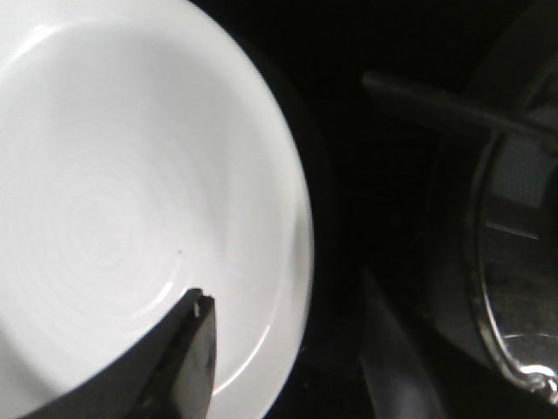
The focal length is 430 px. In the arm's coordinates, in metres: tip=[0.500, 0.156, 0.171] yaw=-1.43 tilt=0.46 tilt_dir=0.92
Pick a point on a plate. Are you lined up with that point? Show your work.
Plate: pixel (152, 176)
Where the gripper would land: (307, 298)
Offset right in the image ≈ -0.064 m
Offset up in the image ≈ 0.040 m
Image right, in the arm's axes = (cos(yaw), sin(yaw)) = (cos(-1.43), sin(-1.43)) = (0.140, -0.990)
Image up, in the arm's axes = (-sin(yaw), cos(yaw)) = (0.990, 0.140)
Move = offset right × image right + offset up × image up = -0.064 × (0.140, -0.990) + 0.040 × (0.990, 0.140) = (0.031, 0.069) m
New position = tip + move = (0.500, 0.156) + (0.031, 0.069) = (0.531, 0.225) m
Length of the move = √(0.031² + 0.069²) = 0.076 m
Lined up (within 0.02 m)? 0.076 ≥ 0.02, so no
